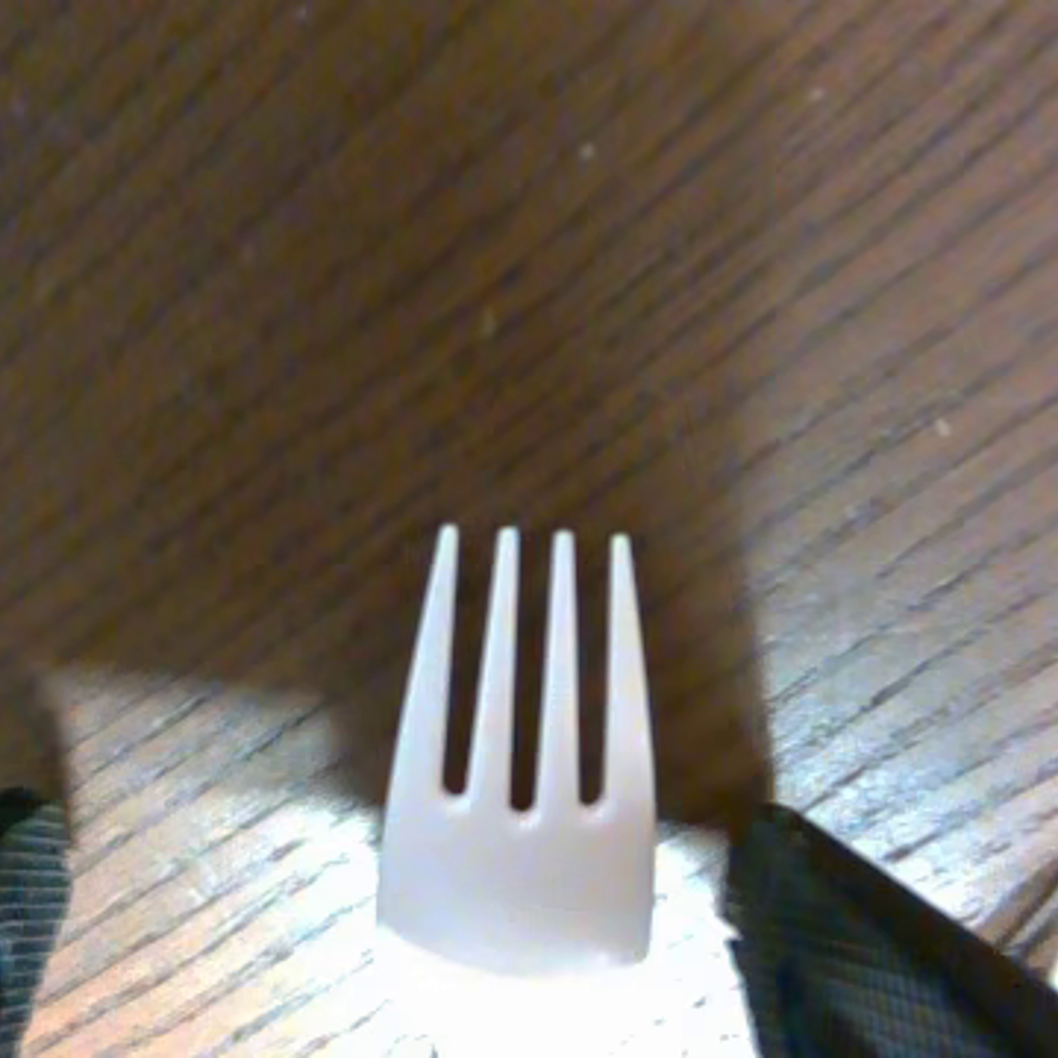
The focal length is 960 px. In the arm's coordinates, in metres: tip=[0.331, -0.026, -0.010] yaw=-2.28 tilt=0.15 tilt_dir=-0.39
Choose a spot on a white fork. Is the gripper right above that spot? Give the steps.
White fork: pixel (512, 886)
Going straight down, the gripper lands at: (391, 853)
Error right in the picture ≈ 0.013 m
Error up in the picture ≈ -0.003 m
Picture right, in the arm's axes = (cos(yaw), sin(yaw)) = (cos(-2.28), sin(-2.28)) = (-0.651, -0.759)
Picture up, in the arm's axes = (-sin(yaw), cos(yaw)) = (0.759, -0.651)
Move = error right × picture right + error up × picture up = 0.013 × (-0.651, -0.759) + (-0.003) × (0.759, -0.651) = (-0.011, -0.008) m
Target = tip + move = (0.331, -0.026) + (-0.011, -0.008) = (0.320, -0.034) m
Distance to move = √((-0.011)² + (-0.008)²) = 0.014 m
Lined up (within 0.02 m)? 0.014 < 0.02, so yes
